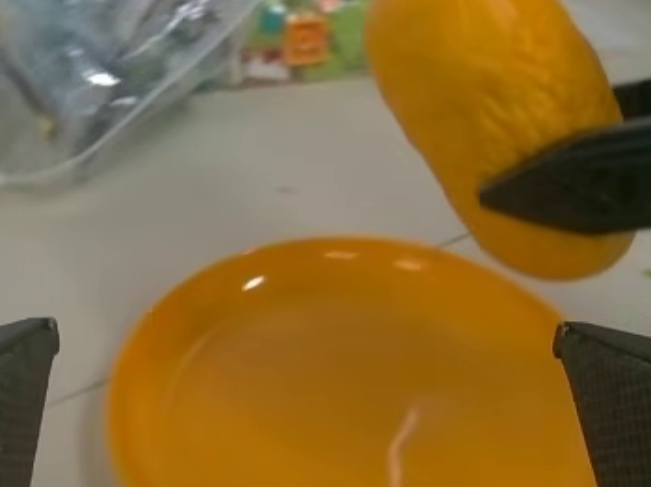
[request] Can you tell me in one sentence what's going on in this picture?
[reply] A rounded orange object is held by a dark gripper above a shiny orange dish on a pale surface, with a clear bag and some colourful things blurred in the background.
[request] Guess how far the point at (25, 134) is from the lens. Give it in meters. No need to be exact.
[reply] 0.44 m
[request] Could you work out the distance between the point at (188, 469) and the plate located at (354, 432)? Give it in meters. No need to be exact.
[reply] 0.07 m
[request] What's the camera depth reading for the plate located at (354, 432)? Give it in meters. No need to be exact.
[reply] 0.29 m
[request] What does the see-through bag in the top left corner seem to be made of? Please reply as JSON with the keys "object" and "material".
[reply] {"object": "see-through bag", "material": "plastic"}
[request] Find the depth of the point at (397, 43). Give it in meters. No need to be exact.
[reply] 0.21 m
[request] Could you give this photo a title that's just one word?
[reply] Orange
